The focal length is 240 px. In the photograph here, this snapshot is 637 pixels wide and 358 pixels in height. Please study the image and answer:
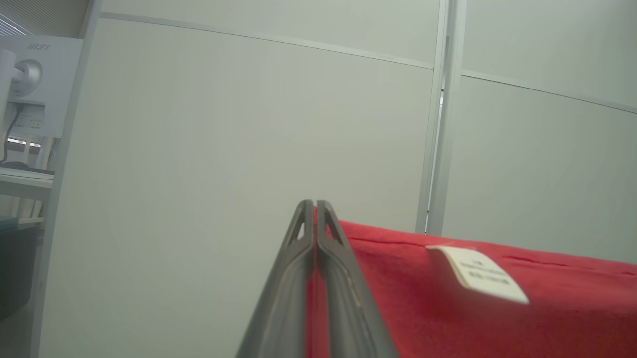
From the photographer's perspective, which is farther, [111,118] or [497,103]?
[497,103]

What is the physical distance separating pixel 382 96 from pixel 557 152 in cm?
54.3

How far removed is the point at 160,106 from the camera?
550 mm

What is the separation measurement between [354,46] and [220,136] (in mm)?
397

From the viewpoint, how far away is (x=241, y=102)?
575 millimetres

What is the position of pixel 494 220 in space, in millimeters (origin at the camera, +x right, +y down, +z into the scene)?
(487, 76, 660)

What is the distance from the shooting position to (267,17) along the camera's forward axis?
1.875ft

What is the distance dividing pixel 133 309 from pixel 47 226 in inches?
10.79

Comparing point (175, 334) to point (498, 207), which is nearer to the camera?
point (175, 334)

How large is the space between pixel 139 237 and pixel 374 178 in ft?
1.94

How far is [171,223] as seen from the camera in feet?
1.91

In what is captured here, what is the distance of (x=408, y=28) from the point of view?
0.62m

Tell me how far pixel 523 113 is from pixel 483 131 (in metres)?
0.14

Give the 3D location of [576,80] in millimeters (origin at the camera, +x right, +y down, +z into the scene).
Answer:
(755, -328, 665)

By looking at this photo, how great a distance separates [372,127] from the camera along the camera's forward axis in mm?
619

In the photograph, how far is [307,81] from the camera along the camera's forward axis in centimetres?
59.2

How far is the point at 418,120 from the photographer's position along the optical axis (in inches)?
24.90

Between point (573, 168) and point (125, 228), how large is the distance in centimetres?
121.8

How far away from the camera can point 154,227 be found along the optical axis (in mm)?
577

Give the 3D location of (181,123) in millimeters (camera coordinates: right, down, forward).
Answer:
(-313, -159, 559)

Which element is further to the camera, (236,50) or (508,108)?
(508,108)
